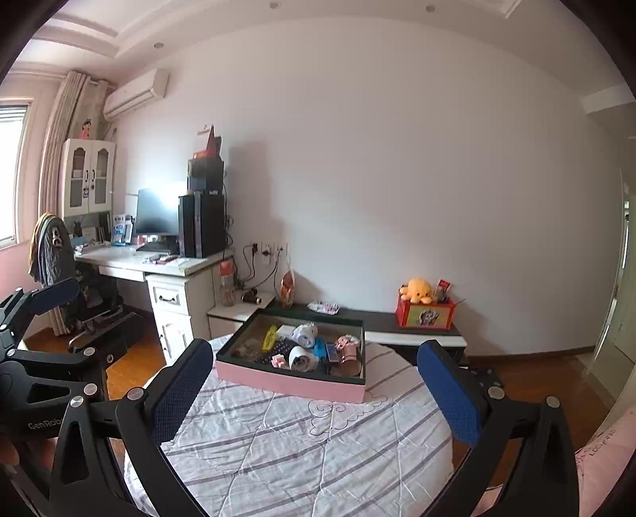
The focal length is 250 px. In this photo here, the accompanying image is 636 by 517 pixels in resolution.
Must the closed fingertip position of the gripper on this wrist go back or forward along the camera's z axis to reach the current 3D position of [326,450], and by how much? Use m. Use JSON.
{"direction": "forward", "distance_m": 0.157}

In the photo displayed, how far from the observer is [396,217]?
54.14 inches

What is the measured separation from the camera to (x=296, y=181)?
4.663 ft

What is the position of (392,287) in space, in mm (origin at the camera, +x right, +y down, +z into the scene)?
(491, 93, 1474)

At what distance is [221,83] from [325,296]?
1.753 metres

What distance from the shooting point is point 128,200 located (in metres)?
1.680

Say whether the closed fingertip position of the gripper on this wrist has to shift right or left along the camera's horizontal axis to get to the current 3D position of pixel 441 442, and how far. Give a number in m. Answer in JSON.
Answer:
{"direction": "right", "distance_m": 0.202}

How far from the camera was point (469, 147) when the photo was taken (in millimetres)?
1182

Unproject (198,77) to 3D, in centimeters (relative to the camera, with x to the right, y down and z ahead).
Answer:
(-91.1, -155.4, 132.9)

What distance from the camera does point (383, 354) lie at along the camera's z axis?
53.6cm

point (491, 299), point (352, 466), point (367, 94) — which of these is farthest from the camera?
point (491, 299)

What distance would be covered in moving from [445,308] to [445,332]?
0.463 feet

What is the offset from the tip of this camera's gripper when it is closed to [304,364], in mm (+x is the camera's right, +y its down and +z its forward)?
(-18, 146, 333)

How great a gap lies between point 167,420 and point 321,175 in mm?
1471

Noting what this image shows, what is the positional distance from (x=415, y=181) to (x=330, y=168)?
52.1cm

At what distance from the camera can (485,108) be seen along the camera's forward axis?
1076 millimetres

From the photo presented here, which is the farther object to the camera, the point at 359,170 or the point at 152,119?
the point at 152,119

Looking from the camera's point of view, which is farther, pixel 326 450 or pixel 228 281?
pixel 228 281

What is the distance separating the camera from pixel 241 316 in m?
1.294

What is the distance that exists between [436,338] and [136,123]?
2897 millimetres

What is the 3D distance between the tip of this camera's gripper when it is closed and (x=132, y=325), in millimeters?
106

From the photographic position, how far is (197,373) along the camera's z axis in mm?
94

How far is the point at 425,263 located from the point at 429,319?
0.354 meters

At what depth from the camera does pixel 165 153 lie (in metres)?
1.519

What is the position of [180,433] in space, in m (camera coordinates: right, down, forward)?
(-0.205, 0.248, 0.276)

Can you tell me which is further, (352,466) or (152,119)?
(152,119)

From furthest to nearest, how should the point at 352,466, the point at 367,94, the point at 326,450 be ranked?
1. the point at 367,94
2. the point at 326,450
3. the point at 352,466
